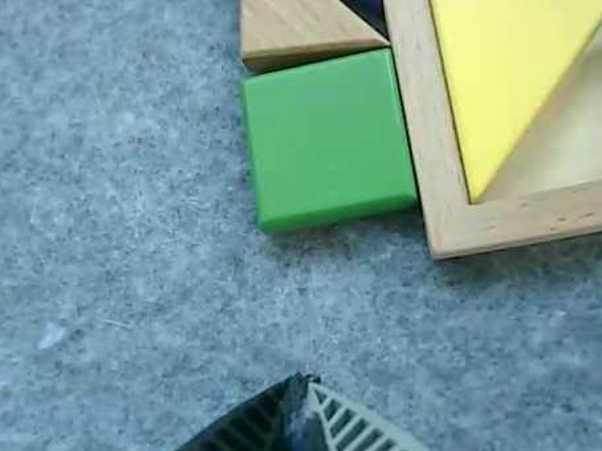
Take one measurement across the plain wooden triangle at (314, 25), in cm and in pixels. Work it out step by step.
Real size ≈ 2.8 cm
Opposite edges: (240, 25), (367, 25)
Size in pixels = 367 - 240 = 127 px
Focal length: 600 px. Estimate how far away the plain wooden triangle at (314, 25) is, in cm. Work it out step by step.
Depth = focal length * real size / size in pixels = 600 * 2.8 / 127 = 13.2 cm
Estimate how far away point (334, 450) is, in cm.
10.2
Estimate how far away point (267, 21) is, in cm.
13.3
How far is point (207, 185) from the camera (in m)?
0.141
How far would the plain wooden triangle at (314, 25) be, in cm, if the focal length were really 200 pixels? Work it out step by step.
Depth = focal length * real size / size in pixels = 200 * 2.8 / 127 = 4.4 cm
